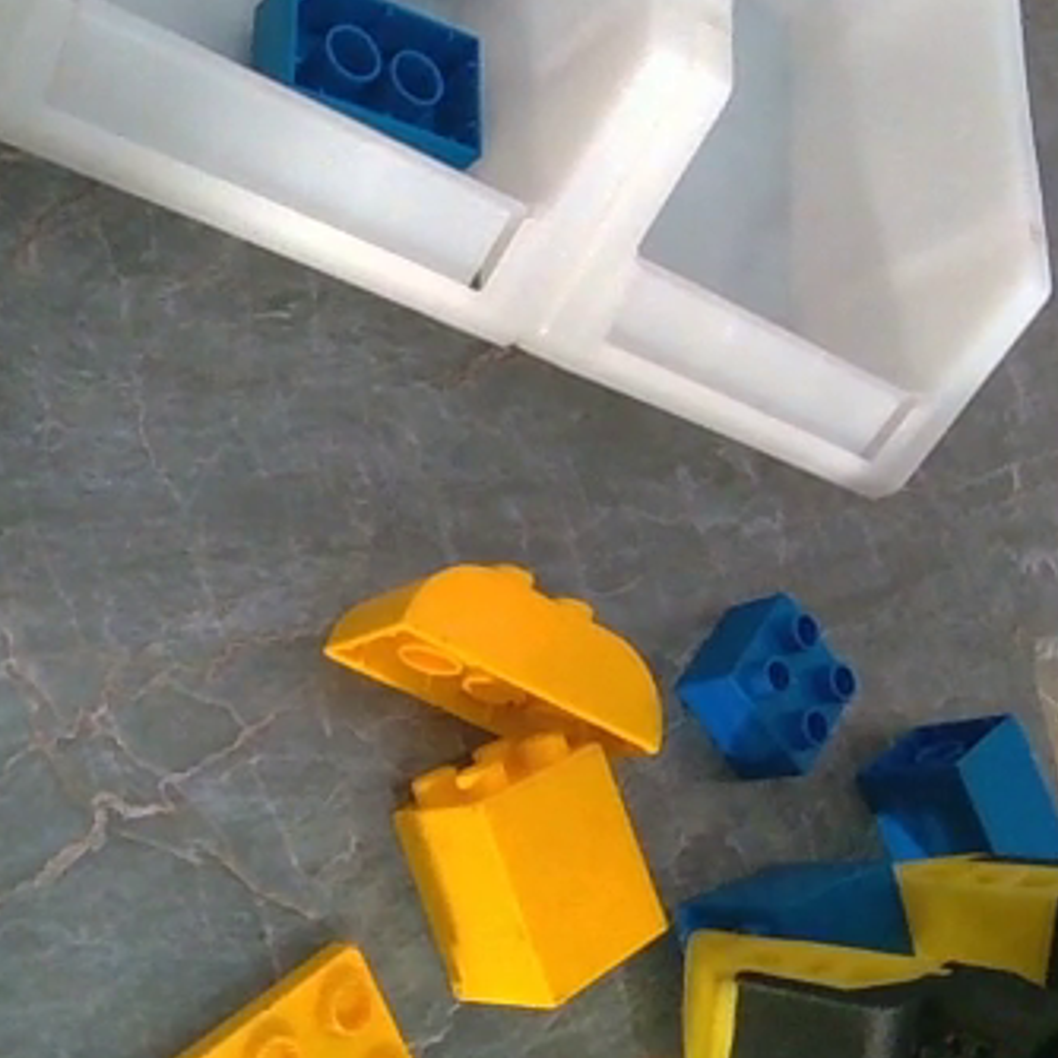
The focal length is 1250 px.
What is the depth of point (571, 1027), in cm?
25.7
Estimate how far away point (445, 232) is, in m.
0.246
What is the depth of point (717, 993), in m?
0.242
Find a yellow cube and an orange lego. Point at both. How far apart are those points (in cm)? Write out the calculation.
Yellow cube: pixel (517, 841), depth: about 22.6 cm
Orange lego: pixel (517, 660), depth: about 23.7 cm
Offset in the image plane: about 3.1 cm
Depth offset = 23.7 - 22.6 = 1.1 cm
Distance = sqrt(offset in the image plane^2 + depth offset^2) = sqrt(3.1^2 + 1.1^2) = 3.3 cm
